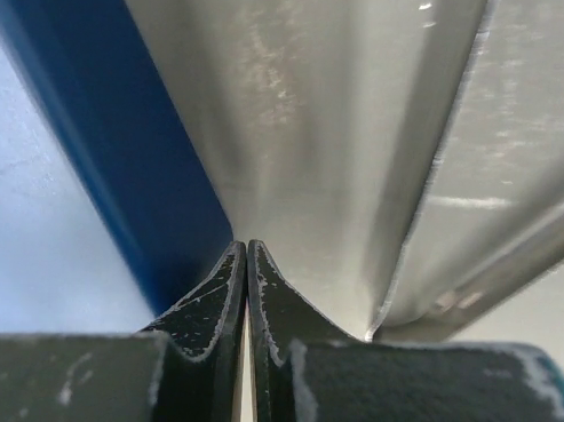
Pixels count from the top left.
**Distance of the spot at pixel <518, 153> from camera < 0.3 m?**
Yes

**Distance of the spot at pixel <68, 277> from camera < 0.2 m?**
Yes

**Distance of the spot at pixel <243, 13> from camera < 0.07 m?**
No

